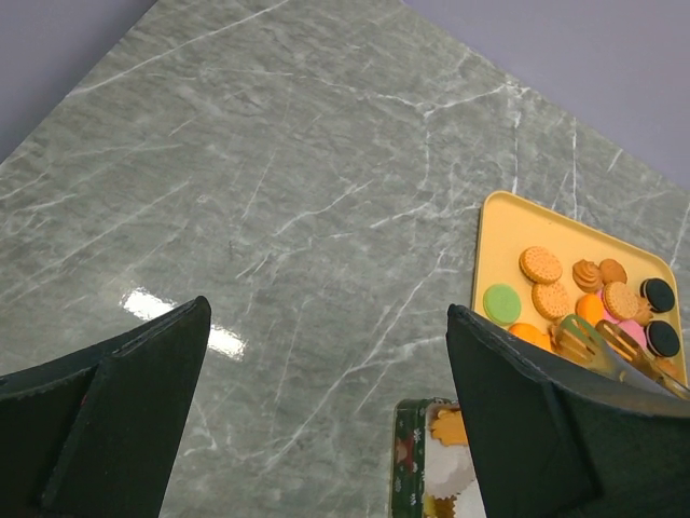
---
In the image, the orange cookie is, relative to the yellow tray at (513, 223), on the right.
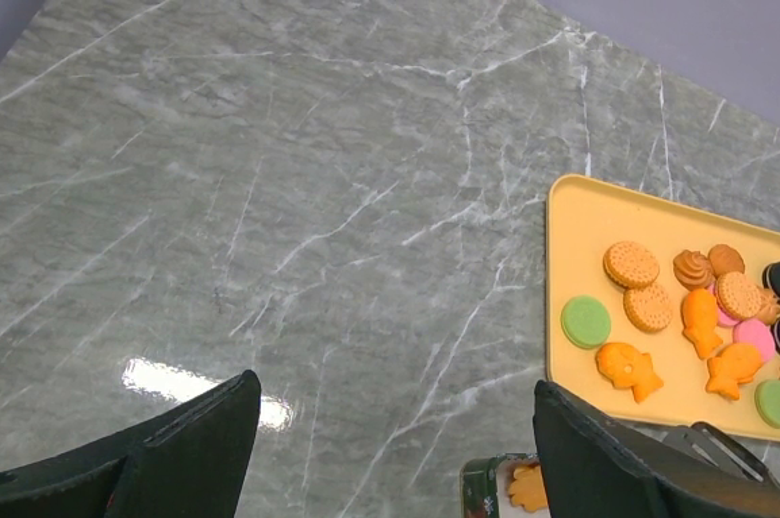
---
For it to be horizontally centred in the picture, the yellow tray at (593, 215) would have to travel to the left.
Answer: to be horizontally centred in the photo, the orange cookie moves left.
